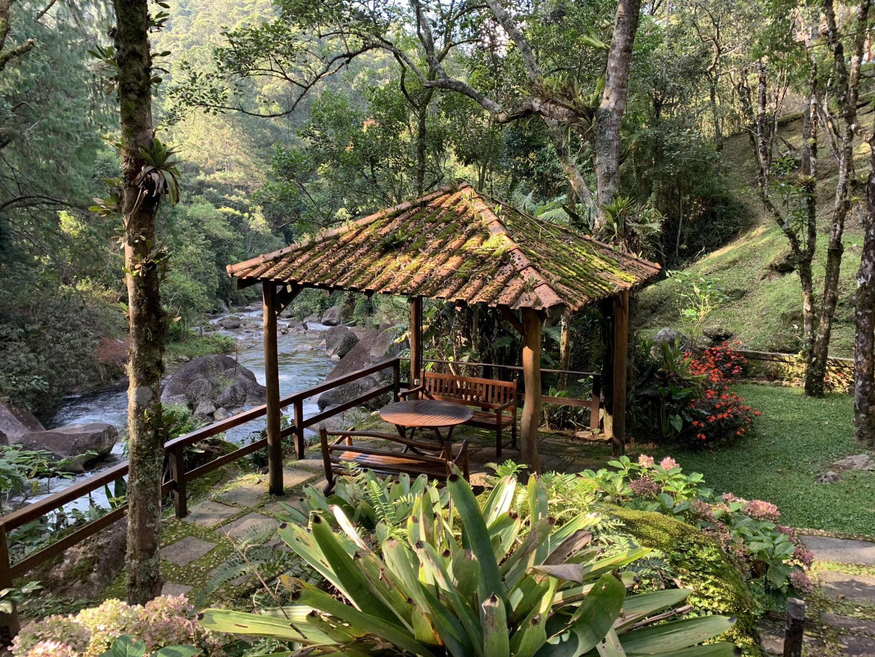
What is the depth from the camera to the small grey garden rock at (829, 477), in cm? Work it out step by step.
Edge pixels: (814, 481), (839, 474)
Actual size parallel to the image plane ≈ 28.2 cm
Apparent size = √((839 − 814)² + (481 − 474)²) = 26 px
Focal length ≈ 530 px
Distance from the camera = focal length × actual size ÷ apparent size = 530 × 28.2 ÷ 26 = 574.8 cm
